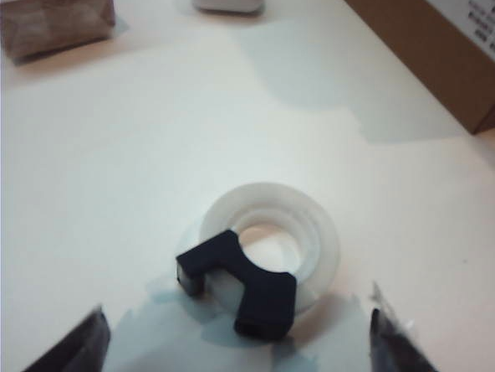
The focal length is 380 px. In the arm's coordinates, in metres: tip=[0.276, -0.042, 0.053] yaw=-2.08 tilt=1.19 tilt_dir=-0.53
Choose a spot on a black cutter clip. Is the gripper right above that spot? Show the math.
Black cutter clip: at (269, 295)
Going straight down, the gripper lands at: (236, 355)
Error right in the image ≈ 0.008 m
Error up in the image ≈ 0.014 m
Image right, in the arm's axes = (cos(yaw), sin(yaw)) = (cos(-2.08), sin(-2.08)) = (-0.487, -0.873)
Image up, in the arm's axes = (-sin(yaw), cos(yaw)) = (0.873, -0.487)
Move = error right × image right + error up × image up = 0.008 × (-0.487, -0.873) + 0.014 × (0.873, -0.487) = (0.008, -0.014) m
Target = tip + move = (0.276, -0.042) + (0.008, -0.014) = (0.284, -0.056) m
Distance to move = √(0.008² + (-0.014)²) = 0.016 m
Lined up (within 0.02 m)? 0.016 < 0.02, so yes
